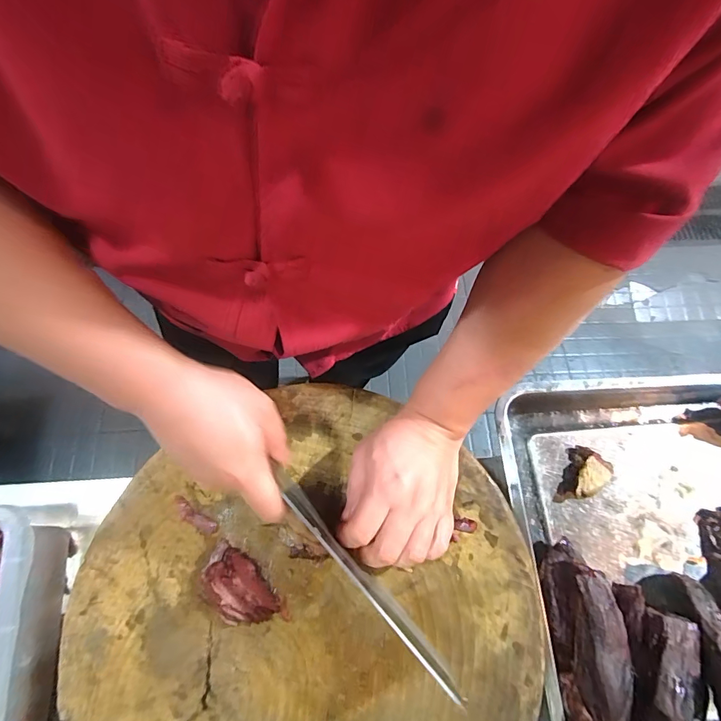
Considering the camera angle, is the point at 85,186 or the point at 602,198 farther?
the point at 602,198

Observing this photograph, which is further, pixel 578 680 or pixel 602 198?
pixel 578 680

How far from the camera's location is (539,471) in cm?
49.0

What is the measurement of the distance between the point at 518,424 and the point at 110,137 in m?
0.472

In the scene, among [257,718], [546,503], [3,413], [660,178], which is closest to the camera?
[660,178]

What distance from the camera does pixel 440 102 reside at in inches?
7.04

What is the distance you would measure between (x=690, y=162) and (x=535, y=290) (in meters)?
0.107

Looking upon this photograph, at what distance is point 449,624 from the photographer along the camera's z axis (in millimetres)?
376

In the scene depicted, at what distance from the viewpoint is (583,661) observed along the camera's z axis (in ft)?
1.290

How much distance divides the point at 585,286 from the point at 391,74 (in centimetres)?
19.6

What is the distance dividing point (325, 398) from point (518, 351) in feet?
0.654

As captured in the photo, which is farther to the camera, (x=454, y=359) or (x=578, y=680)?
(x=578, y=680)

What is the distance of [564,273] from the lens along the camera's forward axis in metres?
0.288

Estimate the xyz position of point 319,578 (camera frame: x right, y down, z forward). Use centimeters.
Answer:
(-3.8, 20.2, 39.0)

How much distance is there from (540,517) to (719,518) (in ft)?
0.660

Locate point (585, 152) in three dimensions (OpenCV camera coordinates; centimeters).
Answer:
(11.3, -10.4, 21.1)

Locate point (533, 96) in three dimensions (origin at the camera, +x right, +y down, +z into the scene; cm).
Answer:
(7.3, -11.1, 17.7)

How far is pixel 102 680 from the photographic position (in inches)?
13.80

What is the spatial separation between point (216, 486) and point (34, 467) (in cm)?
129.8

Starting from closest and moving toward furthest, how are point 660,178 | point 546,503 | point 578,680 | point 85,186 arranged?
point 85,186 < point 660,178 < point 578,680 < point 546,503

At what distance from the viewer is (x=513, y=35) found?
6.11 inches

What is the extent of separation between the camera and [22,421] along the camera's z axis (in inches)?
51.36

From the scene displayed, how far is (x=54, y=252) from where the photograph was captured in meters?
0.256
